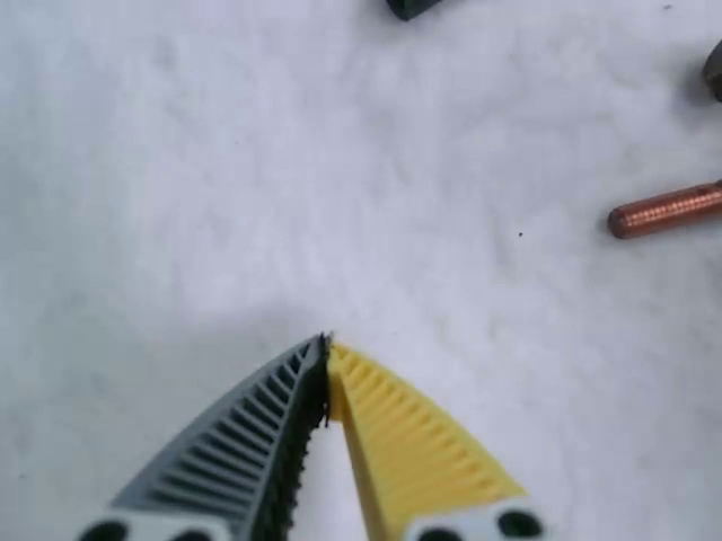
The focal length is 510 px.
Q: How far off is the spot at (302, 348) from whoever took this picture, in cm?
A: The spot at (302, 348) sits about 12.0 centimeters away.
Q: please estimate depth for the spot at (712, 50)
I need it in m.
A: Approximately 0.151 meters.
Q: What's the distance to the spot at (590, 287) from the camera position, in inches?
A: About 5.6 inches.
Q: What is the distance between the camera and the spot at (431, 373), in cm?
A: It's roughly 14.1 centimeters from the lens.
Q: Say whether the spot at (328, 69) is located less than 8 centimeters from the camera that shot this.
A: No.
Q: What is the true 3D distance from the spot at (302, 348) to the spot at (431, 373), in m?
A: Just about 0.040 meters.
